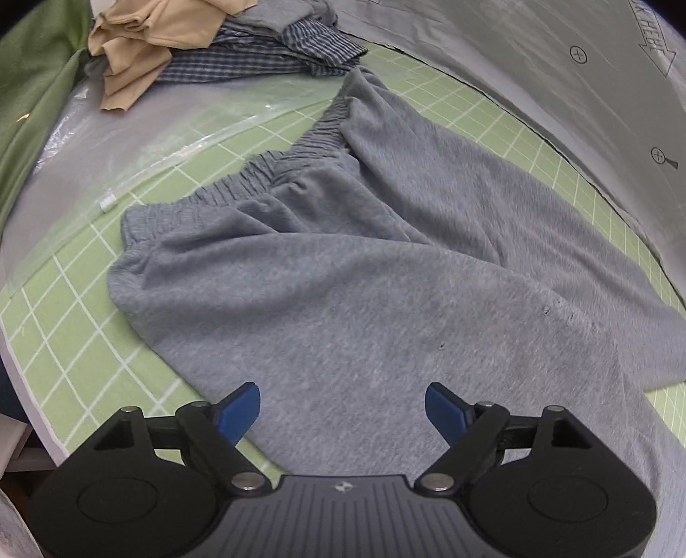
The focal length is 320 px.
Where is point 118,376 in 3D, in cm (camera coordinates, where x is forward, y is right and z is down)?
(17.7, -15.2, 4.4)

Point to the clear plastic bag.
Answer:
(142, 128)

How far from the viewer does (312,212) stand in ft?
0.705

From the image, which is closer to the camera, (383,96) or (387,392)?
(387,392)

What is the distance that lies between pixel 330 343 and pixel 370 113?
7.99 inches

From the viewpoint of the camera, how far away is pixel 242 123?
0.907ft

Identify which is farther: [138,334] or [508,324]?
[508,324]

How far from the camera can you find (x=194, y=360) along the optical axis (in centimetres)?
18.4

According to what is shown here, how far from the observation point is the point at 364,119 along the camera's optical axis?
239 mm

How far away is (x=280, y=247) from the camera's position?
20.2 centimetres

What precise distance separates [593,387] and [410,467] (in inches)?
6.59

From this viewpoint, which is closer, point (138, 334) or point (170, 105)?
point (138, 334)

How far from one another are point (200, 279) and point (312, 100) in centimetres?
25.4

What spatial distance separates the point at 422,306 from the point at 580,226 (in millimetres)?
242

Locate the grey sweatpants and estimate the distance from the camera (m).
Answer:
(343,266), 0.209 m

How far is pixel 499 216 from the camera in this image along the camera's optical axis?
10.58 inches

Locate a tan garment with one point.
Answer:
(145, 38)

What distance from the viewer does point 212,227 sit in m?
0.182

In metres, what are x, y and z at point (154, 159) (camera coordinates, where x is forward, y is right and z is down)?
(0.244, -0.180, -0.146)

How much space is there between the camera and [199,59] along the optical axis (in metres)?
0.280
